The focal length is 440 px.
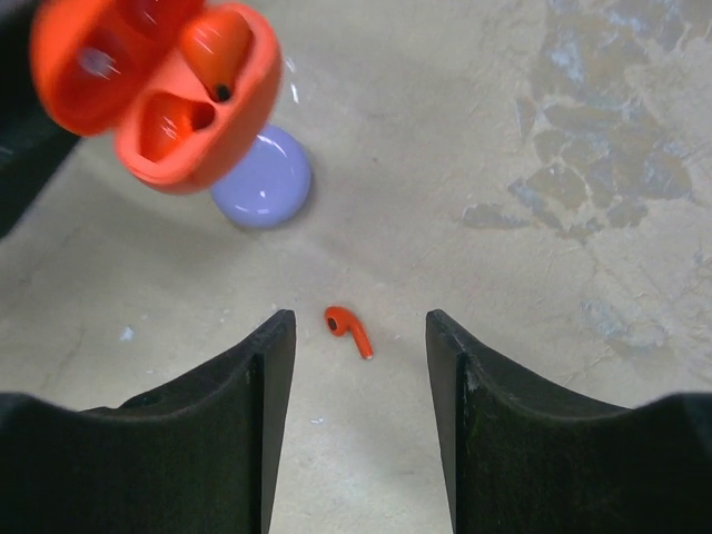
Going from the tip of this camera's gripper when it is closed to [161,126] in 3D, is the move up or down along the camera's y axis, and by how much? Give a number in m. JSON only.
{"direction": "up", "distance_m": 0.051}

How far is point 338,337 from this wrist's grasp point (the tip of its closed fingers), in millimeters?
75

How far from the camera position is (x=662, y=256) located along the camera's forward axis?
0.716 ft

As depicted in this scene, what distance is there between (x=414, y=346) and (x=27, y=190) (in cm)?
16.8

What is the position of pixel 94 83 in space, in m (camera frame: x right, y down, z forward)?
(-0.060, -0.042, 0.096)

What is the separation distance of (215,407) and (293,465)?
172 mm

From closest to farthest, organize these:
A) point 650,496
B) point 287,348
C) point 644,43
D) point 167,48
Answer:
point 650,496
point 167,48
point 287,348
point 644,43

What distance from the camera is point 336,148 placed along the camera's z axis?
222 millimetres

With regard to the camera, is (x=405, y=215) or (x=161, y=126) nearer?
(x=161, y=126)

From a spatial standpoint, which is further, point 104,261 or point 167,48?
point 104,261

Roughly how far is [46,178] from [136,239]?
0.110 meters

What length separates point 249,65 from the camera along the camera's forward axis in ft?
0.338

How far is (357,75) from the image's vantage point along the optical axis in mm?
221

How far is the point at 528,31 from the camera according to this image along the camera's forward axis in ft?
0.719

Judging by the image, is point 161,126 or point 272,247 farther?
point 272,247

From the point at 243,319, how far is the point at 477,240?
0.126 meters

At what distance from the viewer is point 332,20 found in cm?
22.1

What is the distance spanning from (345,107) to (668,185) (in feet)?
0.551

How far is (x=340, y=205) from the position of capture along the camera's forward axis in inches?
8.73

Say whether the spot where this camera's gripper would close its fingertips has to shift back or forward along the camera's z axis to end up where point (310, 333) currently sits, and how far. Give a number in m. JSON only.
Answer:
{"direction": "forward", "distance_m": 0.073}

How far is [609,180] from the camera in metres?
0.219

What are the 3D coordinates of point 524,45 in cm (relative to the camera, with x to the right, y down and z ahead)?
(8.2, -11.5, 21.9)

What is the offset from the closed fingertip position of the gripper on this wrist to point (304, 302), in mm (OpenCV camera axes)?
(-29, -1, 73)

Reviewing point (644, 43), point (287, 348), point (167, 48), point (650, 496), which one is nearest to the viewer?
point (650, 496)

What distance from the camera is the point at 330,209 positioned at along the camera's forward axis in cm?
22.2

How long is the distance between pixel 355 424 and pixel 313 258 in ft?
0.286

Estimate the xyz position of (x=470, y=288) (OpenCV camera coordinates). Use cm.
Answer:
(5.4, 0.8, 22.1)
